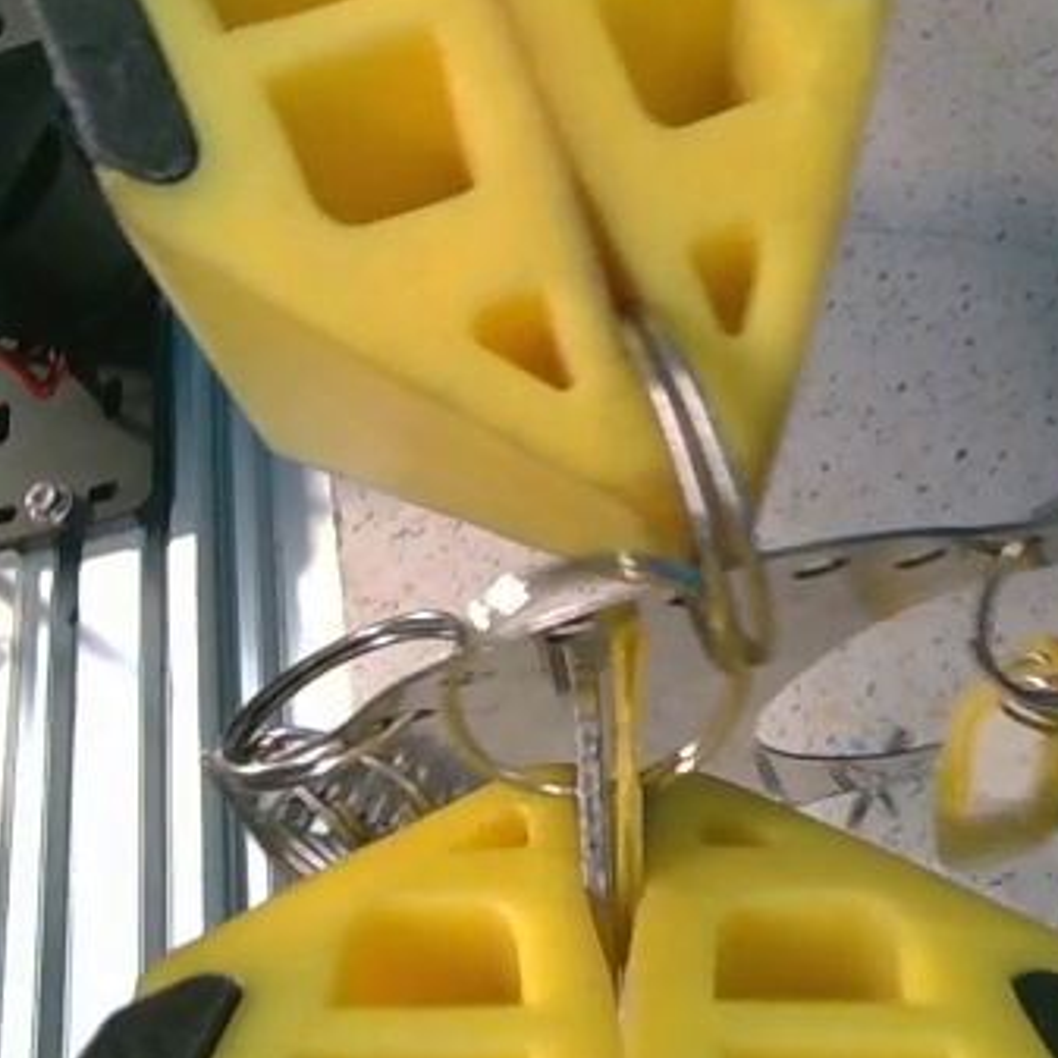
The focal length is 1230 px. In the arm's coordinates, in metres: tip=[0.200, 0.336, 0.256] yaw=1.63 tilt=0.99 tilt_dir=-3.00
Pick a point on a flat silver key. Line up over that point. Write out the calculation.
Flat silver key: pixel (594, 764)
Going straight down, the gripper lands at: (622, 839)
Error right in the image: about 0.000 m
Error up in the image: about 0.002 m
Image right, in the arm's axes = (cos(yaw), sin(yaw)) = (cos(1.63), sin(1.63)) = (-0.059, 0.998)
Image up, in the arm's axes = (-sin(yaw), cos(yaw)) = (-0.998, -0.059)
Move = error right * image right + error up * image up = 0.000 * (-0.059, 0.998) + 0.002 * (-0.998, -0.059) = (-0.002, 0.000) m
New position = tip + move = (0.200, 0.336) + (-0.002, 0.000) = (0.198, 0.336) m
Distance to move = sqrt((-0.002)^2 + 0.000^2) = 0.002 m
Lined up before moving (within 0.02 m)? 0.002 < 0.02, so yes
